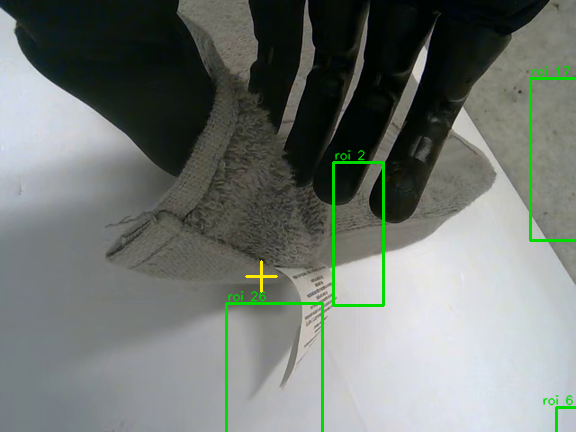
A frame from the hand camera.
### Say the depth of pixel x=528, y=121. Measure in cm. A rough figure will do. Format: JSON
{"answer_cm": 55}

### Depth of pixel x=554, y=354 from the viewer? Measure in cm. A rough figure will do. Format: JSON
{"answer_cm": 41}

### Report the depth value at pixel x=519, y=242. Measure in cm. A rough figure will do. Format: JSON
{"answer_cm": 49}

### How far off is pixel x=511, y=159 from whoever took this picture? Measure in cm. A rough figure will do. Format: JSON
{"answer_cm": 57}

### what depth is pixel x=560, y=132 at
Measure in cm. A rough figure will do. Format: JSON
{"answer_cm": 53}

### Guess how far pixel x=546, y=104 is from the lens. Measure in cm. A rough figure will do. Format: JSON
{"answer_cm": 53}

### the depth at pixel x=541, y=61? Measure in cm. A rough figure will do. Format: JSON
{"answer_cm": 52}

